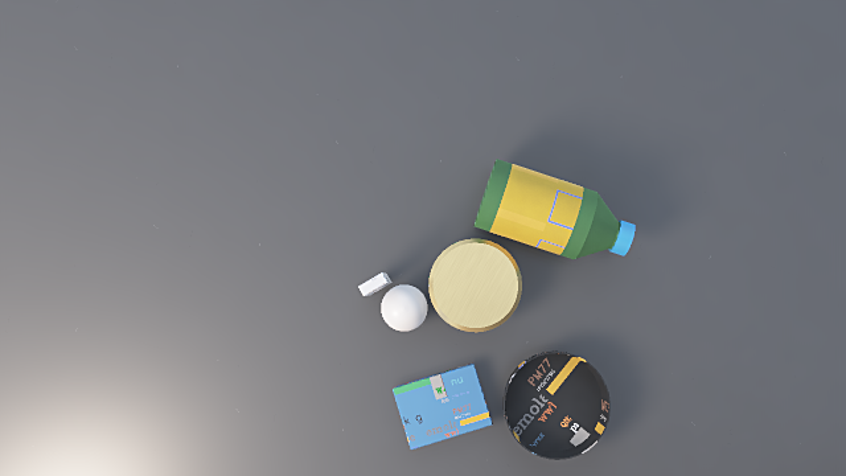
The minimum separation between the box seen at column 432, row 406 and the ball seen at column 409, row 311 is 1.9 inches.
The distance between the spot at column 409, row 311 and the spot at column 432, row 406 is 3.7 inches.
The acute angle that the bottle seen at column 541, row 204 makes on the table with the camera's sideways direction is 19 deg.
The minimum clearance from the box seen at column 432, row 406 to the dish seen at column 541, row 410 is 0.5 inches.
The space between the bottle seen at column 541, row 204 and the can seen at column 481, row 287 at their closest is 0.3 inches.
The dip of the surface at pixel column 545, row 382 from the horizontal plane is 0 deg.
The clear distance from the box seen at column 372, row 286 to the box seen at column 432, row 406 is 3.5 inches.
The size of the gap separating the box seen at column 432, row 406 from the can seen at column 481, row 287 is 1.2 inches.
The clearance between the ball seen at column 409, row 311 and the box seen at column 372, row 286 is 0.2 inches.
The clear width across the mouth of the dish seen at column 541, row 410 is 3.7 inches.
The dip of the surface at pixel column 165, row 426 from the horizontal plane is 0 deg.
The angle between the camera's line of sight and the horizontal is 87 deg.
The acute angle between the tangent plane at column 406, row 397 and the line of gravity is 90 deg.
